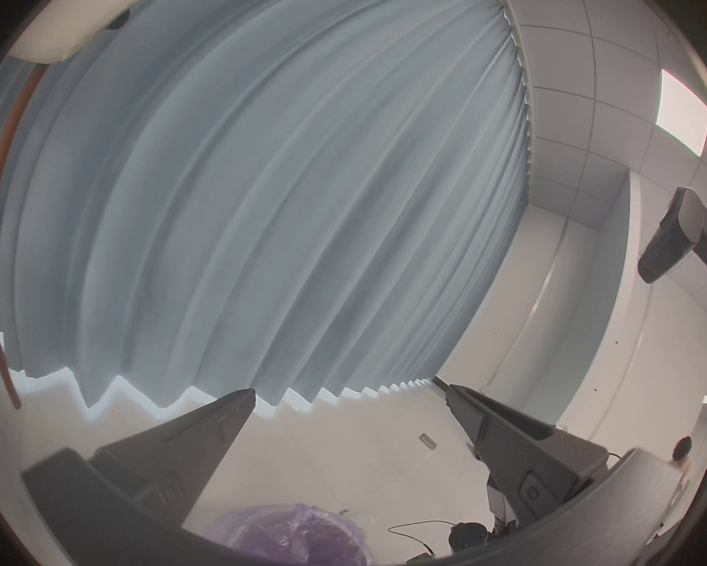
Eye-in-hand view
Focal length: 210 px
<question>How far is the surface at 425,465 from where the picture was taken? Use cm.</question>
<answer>77.8 cm from the camera.</answer>
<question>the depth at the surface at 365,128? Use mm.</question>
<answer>The surface at 365,128 sits about 481 mm away.</answer>
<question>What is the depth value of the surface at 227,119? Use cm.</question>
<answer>Roughly 31.7 cm from the viewpoint.</answer>
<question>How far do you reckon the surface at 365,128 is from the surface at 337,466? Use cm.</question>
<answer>About 106.7 cm apart.</answer>
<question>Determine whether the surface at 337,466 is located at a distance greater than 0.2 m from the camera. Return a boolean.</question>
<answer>true</answer>
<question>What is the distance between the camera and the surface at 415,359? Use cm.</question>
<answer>I'd say 154.6 cm.</answer>
